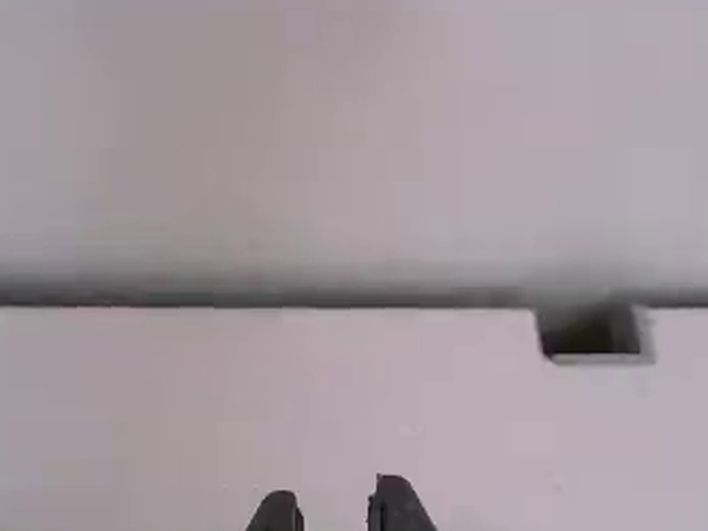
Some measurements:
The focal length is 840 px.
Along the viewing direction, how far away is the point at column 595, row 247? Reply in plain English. About 44.0 cm.
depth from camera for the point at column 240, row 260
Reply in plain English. Roughly 42.3 cm.
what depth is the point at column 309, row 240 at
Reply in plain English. I'd say 41.0 cm.
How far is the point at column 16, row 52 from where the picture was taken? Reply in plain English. 27.0 cm.
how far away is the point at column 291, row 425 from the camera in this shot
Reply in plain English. Approximately 40.4 cm.
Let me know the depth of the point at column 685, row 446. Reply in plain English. It's about 44.1 cm away.
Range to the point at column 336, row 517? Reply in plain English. 39.1 cm or so.
